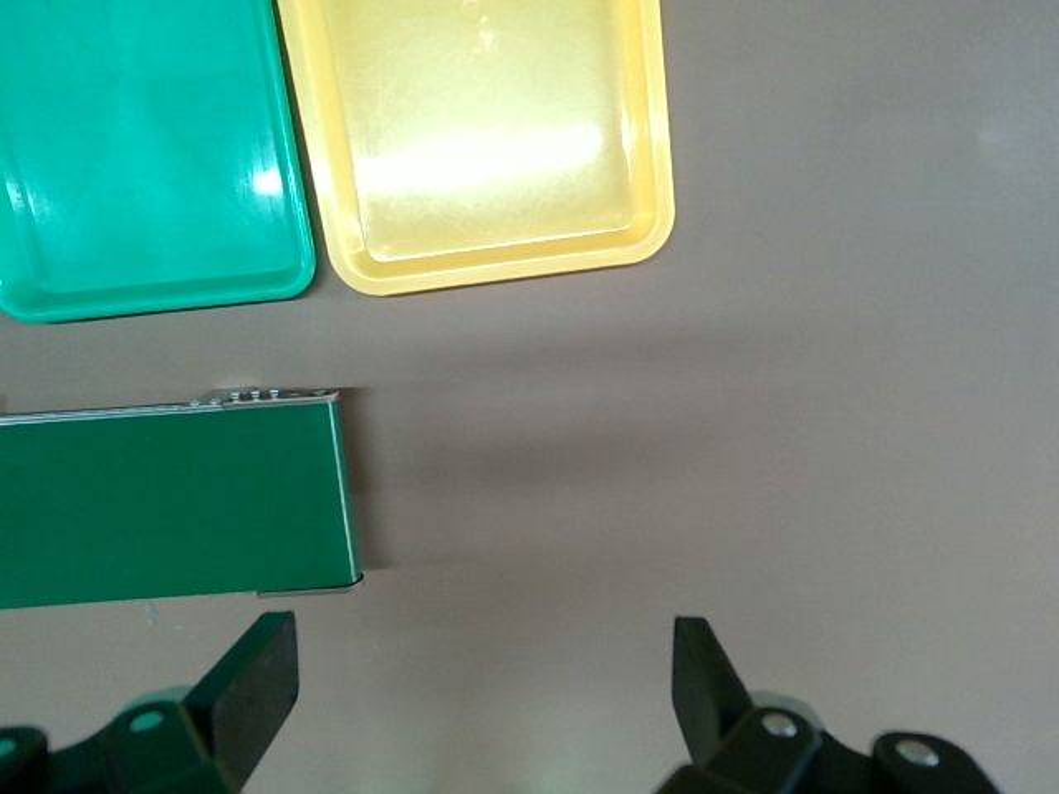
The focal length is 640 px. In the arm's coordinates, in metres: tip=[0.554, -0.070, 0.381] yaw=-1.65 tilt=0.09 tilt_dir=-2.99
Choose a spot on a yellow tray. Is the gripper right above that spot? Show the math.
Yellow tray: pixel (498, 139)
Where the gripper would land: (506, 377)
Offset right in the image ≈ -0.003 m
Offset up in the image ≈ 0.187 m
Image right, in the arm's axes = (cos(yaw), sin(yaw)) = (cos(-1.65), sin(-1.65)) = (-0.079, -0.997)
Image up, in the arm's axes = (-sin(yaw), cos(yaw)) = (0.997, -0.079)
Move = offset right * image right + offset up * image up = -0.003 * (-0.079, -0.997) + 0.187 * (0.997, -0.079) = (0.187, -0.012) m
New position = tip + move = (0.554, -0.070) + (0.187, -0.012) = (0.741, -0.082) m
Length of the move = sqrt(0.187^2 + (-0.012)^2) = 0.187 m
Lined up (within 0.02 m)? 0.187 >= 0.02, so no
